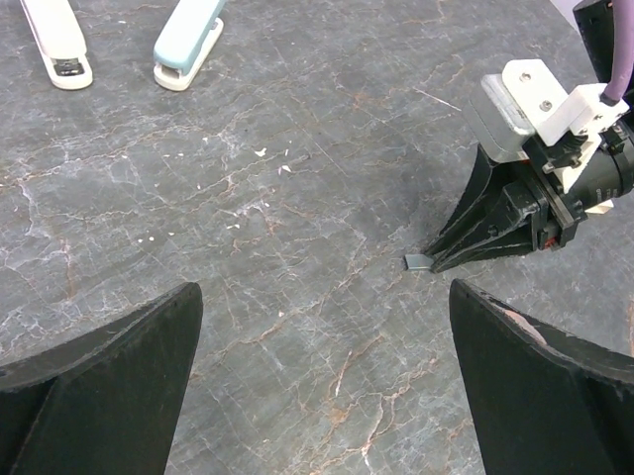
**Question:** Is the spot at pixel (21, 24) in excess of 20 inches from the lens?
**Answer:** No

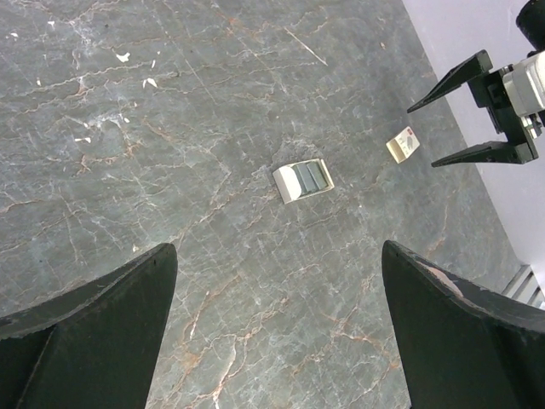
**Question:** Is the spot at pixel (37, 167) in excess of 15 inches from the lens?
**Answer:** No

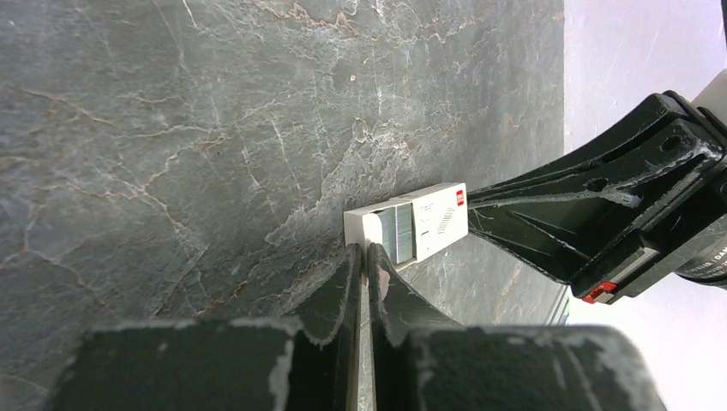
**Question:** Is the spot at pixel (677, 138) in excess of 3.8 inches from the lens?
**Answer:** Yes

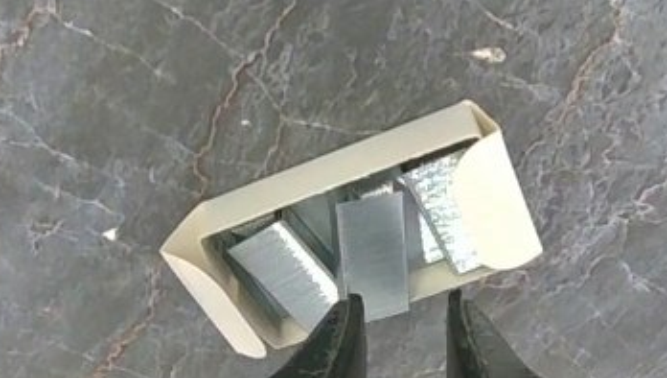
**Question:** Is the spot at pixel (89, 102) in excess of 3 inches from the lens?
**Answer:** Yes

